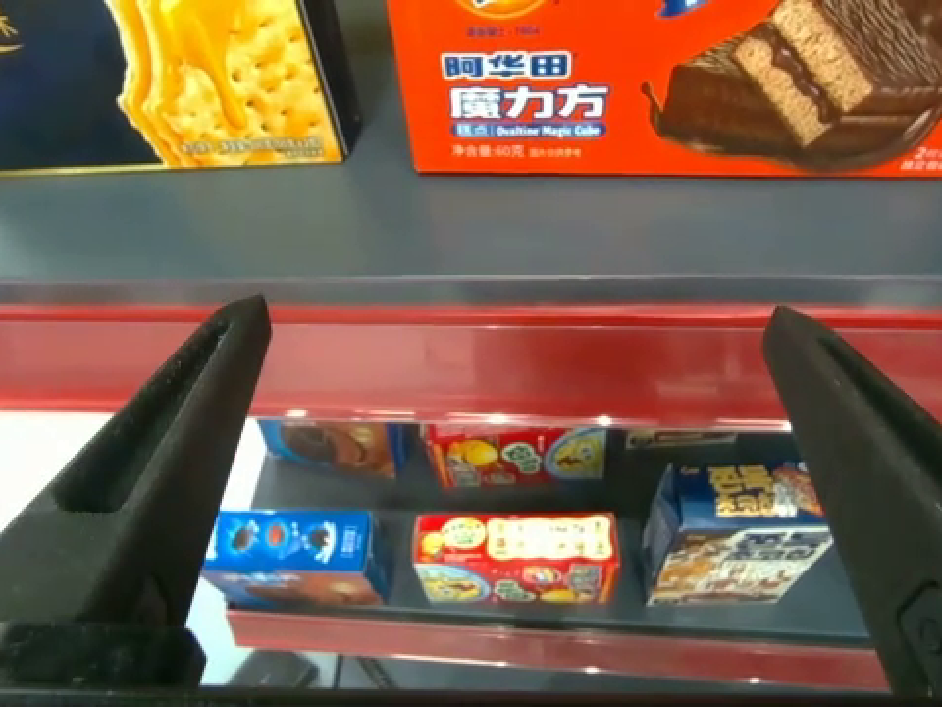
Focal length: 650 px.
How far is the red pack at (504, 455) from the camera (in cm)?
55.2
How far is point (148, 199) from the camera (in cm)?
23.2
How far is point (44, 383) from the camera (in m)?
0.222
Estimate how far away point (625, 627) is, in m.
0.500
